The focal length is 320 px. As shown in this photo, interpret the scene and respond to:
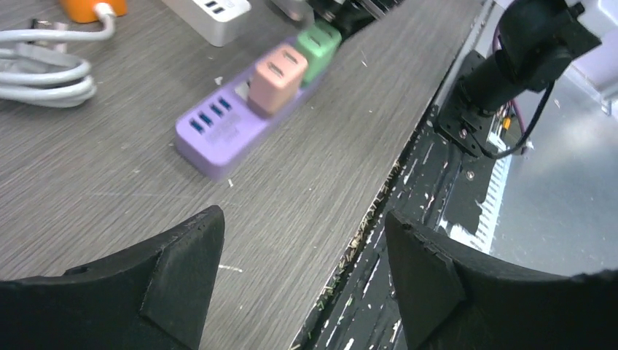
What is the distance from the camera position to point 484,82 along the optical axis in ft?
1.284

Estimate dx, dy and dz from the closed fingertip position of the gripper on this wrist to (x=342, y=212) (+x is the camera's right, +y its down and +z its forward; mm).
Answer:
(34, 15, 143)

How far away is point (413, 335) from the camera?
109 millimetres

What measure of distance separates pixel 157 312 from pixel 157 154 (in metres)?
0.194

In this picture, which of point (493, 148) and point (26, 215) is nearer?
point (26, 215)

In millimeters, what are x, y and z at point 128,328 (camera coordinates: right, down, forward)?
(-41, 34, 70)

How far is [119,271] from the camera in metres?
0.073

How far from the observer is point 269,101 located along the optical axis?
9.53 inches

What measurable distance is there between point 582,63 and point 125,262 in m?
0.807

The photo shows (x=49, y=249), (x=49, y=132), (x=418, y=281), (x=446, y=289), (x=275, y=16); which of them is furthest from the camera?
(x=275, y=16)

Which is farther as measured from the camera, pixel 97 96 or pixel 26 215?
pixel 97 96

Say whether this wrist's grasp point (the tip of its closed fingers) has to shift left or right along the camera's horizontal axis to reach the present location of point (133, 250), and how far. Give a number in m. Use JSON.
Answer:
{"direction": "left", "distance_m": 0.049}

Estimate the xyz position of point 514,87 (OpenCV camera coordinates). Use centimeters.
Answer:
(24.5, -10.7, 37.1)

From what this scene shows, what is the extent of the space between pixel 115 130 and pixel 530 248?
17.29 inches

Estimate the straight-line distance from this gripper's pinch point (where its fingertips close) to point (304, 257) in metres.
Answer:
0.123

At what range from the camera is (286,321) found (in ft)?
0.779

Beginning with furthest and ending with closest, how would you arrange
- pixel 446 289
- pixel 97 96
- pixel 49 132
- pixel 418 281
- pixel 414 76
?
pixel 414 76 → pixel 97 96 → pixel 49 132 → pixel 418 281 → pixel 446 289

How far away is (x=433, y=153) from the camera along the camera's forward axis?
1.208 ft

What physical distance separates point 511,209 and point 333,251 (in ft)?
0.807

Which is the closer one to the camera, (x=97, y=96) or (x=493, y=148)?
(x=97, y=96)

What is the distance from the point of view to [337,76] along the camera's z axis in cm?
36.0

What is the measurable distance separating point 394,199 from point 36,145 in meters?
0.303

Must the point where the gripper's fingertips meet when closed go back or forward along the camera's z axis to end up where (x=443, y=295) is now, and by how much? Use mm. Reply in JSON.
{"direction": "back", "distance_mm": 64}

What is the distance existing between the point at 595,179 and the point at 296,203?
0.478 meters

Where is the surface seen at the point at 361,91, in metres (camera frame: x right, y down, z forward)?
(0.062, -0.099, 0.365)

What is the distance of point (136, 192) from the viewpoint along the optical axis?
234 mm

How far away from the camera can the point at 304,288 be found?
9.93 inches
